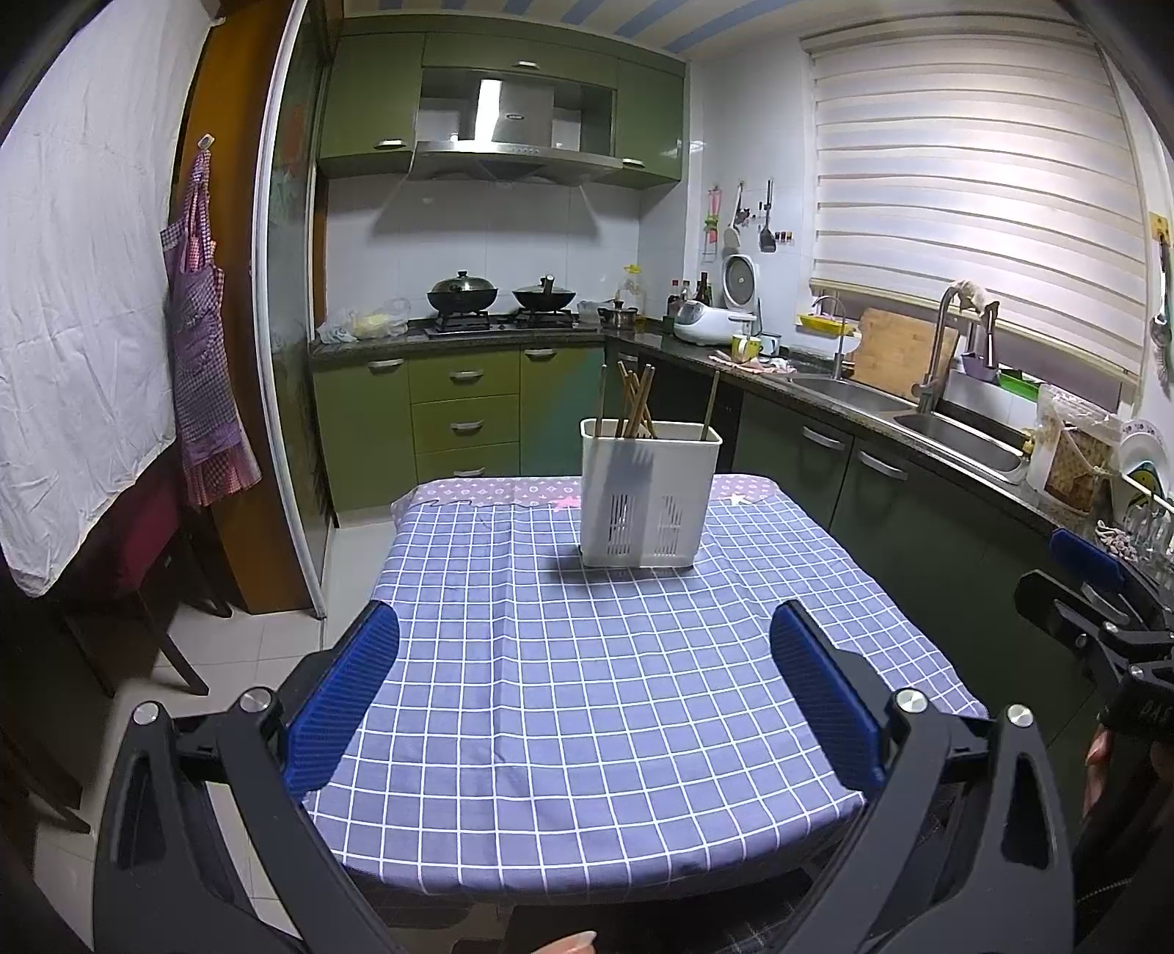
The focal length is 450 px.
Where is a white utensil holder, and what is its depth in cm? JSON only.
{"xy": [646, 492], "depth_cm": 46.9}
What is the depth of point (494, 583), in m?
0.475
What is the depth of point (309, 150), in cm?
121.0
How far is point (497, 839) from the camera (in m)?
0.220
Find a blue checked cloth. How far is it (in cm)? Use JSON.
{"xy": [569, 733], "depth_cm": 30.9}
